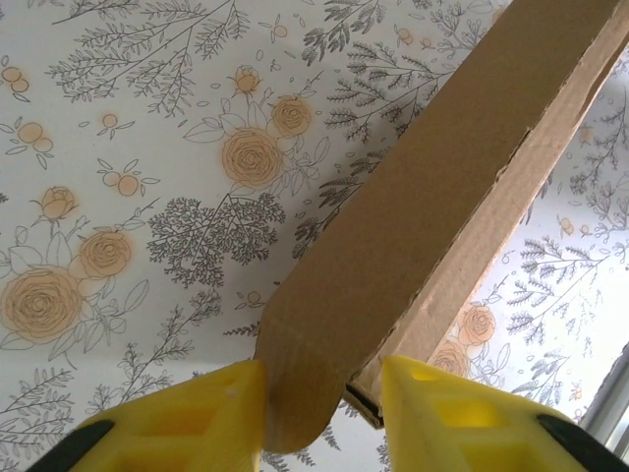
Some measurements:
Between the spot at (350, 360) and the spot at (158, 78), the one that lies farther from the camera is the spot at (158, 78).
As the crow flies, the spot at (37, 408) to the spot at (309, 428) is 0.19 meters.
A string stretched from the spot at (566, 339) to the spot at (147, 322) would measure 0.30 meters.
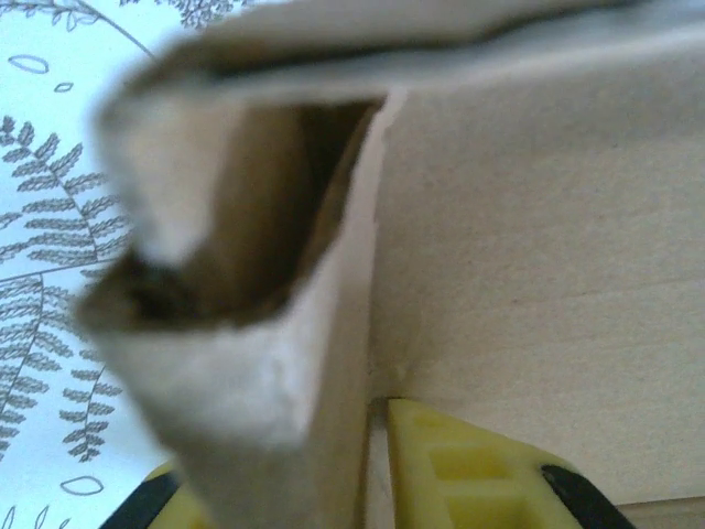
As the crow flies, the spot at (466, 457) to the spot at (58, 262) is 0.11 meters.
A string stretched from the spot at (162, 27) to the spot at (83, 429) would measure 0.11 meters.
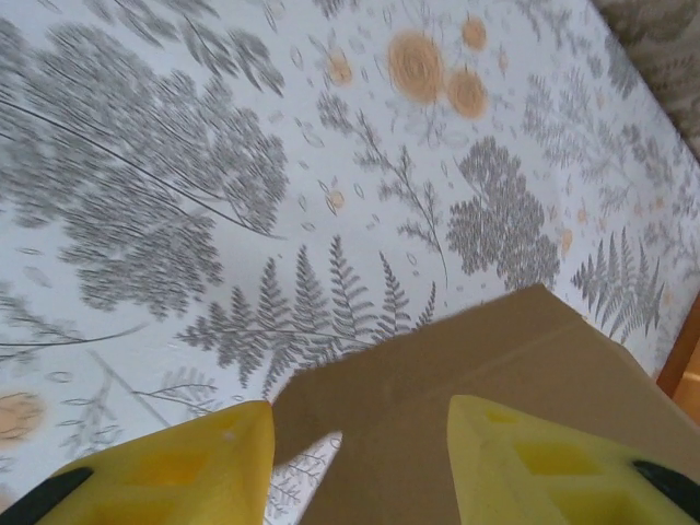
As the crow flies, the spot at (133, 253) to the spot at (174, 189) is 0.03 meters.
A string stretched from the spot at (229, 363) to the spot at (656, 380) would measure 0.43 meters.
